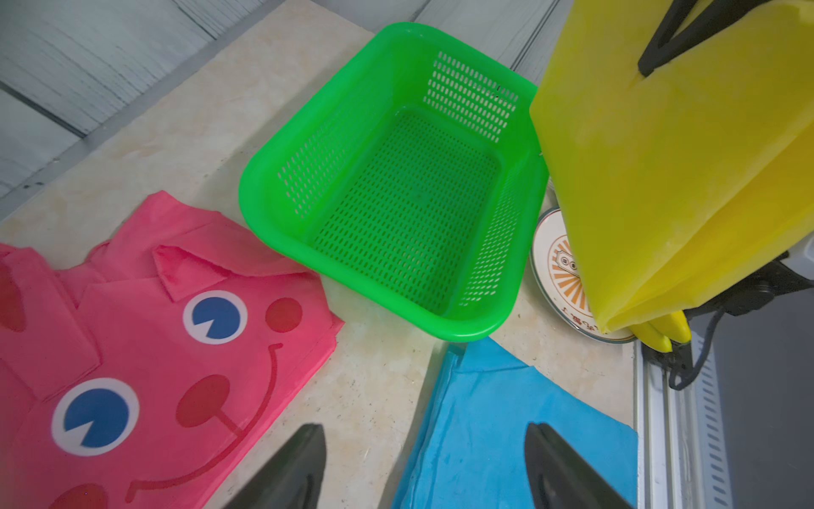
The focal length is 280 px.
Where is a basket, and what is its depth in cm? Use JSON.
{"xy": [308, 175], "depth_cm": 30.7}
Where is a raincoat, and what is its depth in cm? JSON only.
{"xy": [660, 175], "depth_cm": 18.1}
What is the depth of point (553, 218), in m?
0.417
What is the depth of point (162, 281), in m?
0.253
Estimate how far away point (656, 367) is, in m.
0.378
